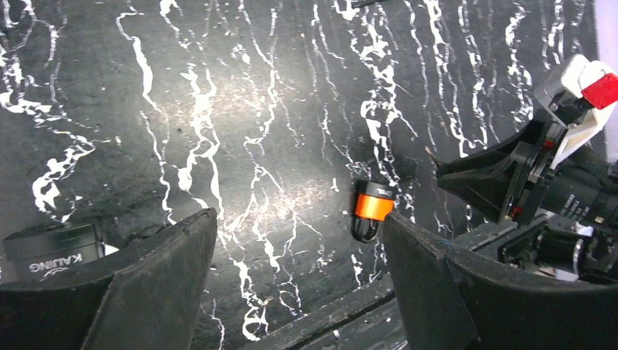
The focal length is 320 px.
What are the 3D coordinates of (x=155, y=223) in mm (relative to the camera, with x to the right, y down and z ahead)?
(-139, 44, 283)

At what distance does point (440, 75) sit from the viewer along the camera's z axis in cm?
42.2

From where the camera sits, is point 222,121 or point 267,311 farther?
point 267,311

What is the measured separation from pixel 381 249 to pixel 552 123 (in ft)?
0.716

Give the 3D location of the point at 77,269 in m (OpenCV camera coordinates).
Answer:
(-0.058, 0.024, 0.077)

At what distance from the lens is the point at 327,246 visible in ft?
1.184

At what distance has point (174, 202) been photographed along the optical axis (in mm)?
289

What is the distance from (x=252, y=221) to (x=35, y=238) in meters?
0.172

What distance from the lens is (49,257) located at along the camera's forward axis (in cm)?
22.8

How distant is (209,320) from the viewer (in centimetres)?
30.7

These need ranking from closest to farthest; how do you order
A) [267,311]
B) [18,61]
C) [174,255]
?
1. [174,255]
2. [18,61]
3. [267,311]

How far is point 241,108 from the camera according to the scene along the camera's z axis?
31.1 centimetres

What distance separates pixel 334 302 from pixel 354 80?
26.0cm

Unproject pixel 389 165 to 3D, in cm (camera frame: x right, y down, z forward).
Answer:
(10.0, -1.2, 39.3)

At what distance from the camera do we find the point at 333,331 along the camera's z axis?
37.3cm

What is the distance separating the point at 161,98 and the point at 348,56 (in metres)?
0.206

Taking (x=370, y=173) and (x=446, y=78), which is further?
(x=446, y=78)

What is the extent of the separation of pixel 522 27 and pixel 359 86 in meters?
0.324

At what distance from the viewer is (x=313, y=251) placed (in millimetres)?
353

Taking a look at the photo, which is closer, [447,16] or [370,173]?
[370,173]

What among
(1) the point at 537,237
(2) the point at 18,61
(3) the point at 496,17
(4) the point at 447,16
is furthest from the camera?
(1) the point at 537,237

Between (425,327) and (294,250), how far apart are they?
9.96 inches

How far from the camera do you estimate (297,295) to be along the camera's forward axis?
348 millimetres
